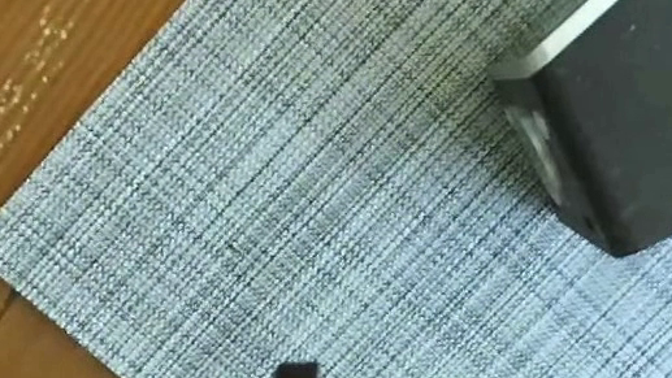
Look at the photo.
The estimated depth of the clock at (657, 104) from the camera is 27.3 cm.
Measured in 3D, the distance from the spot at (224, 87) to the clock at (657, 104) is 16.6 cm.
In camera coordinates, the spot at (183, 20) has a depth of 36.7 cm.
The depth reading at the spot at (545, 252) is 37.3 cm.
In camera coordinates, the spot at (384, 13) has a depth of 36.5 cm.
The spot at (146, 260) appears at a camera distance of 37.8 cm.
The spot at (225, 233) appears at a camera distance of 37.6 cm.
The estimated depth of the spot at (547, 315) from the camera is 37.6 cm.
